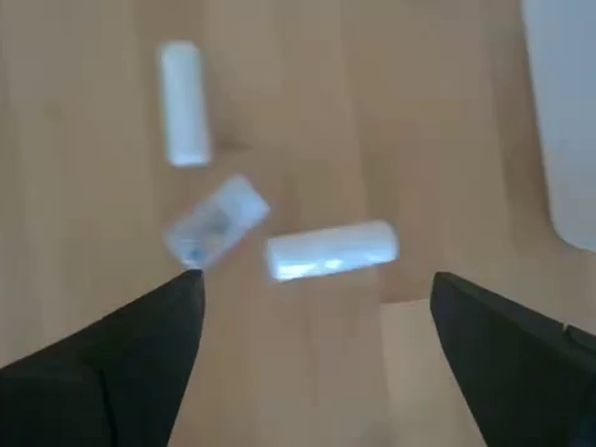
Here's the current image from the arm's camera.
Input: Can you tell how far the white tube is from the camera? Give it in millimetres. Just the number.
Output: 249
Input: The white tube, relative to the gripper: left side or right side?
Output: right
